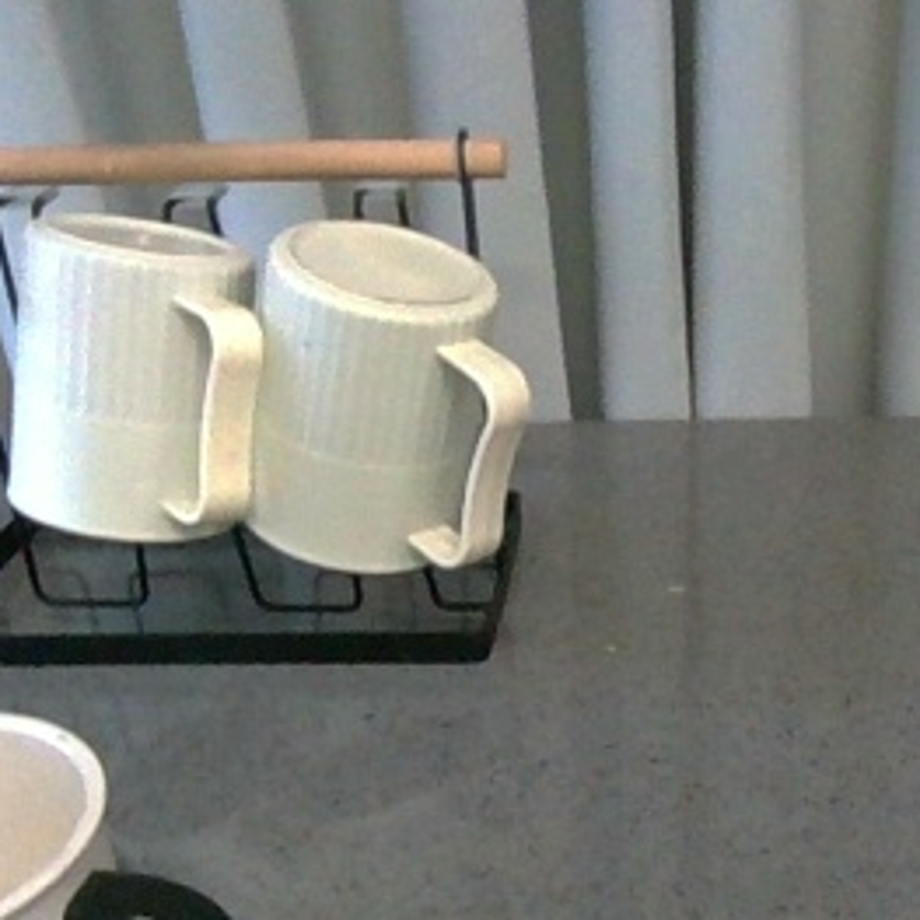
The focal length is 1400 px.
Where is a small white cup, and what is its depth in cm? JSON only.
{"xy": [138, 334], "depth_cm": 45.1}
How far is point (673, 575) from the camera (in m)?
0.58
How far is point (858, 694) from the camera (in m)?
0.50
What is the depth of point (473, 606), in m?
0.55
